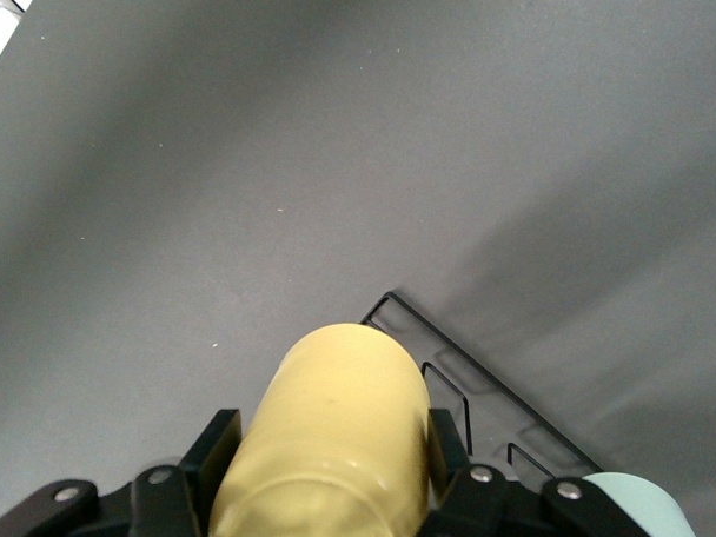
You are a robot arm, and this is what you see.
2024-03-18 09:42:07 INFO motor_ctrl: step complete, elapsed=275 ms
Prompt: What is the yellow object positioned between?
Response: The yellow object is between the two black jaws of the gripper.

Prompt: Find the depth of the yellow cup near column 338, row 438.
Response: 0.128 m

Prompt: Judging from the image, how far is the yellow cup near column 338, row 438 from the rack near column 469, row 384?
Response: 0.238 m

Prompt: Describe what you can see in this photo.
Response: A black gripper at the bottom of the view is holding a yellow, rounded object that looks like a cup. Behind it, a black wire rack stands on a plain grey surface, with part of a pale mint-green object at the lower right. Soft shadows fall across the surface.

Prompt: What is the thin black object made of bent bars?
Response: A wire rack

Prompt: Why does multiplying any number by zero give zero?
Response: Because taking zero groups of any number leaves you with nothing.

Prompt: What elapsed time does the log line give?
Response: 275 ms

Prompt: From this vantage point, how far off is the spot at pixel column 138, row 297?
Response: 0.389 m

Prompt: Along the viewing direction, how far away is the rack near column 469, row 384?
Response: 0.345 m

